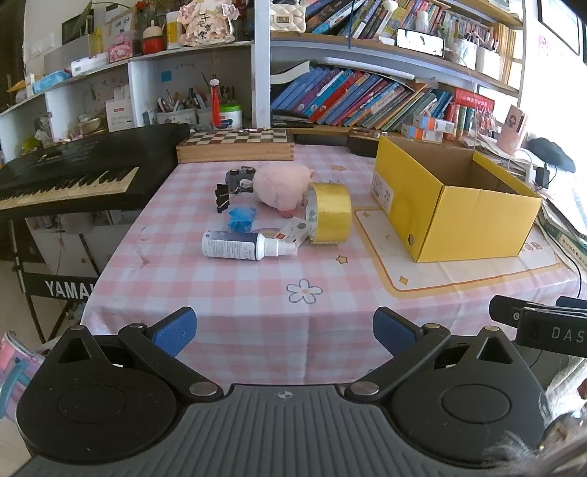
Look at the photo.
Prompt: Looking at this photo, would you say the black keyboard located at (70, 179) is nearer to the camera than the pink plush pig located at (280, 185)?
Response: no

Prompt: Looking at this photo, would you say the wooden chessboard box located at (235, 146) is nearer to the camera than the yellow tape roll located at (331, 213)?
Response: no

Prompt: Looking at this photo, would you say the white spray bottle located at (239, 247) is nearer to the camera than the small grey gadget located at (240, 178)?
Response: yes

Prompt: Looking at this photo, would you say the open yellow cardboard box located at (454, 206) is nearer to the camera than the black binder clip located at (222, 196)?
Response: yes

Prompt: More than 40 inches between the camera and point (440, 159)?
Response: no

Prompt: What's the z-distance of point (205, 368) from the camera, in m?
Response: 0.335 metres

